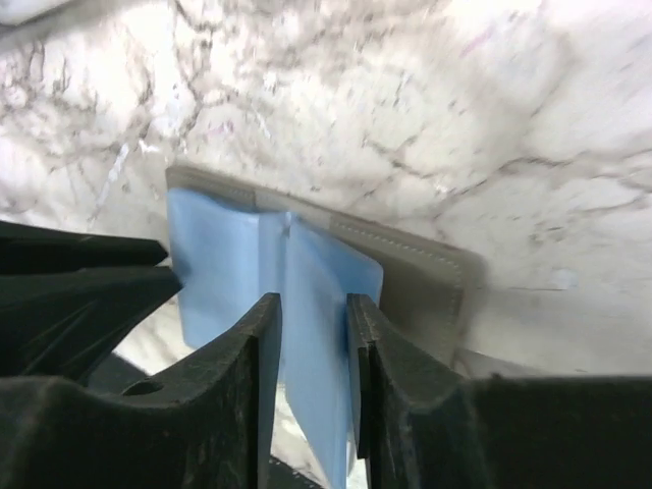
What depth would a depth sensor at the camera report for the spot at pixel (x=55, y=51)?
around 26 cm
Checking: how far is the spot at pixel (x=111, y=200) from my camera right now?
around 28 cm
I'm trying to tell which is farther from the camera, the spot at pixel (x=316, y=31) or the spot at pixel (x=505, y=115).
the spot at pixel (x=316, y=31)
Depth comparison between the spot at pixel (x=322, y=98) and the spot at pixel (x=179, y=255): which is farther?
the spot at pixel (x=179, y=255)
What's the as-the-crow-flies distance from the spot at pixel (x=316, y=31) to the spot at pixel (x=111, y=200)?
around 19 cm
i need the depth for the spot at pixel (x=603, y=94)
around 12 cm
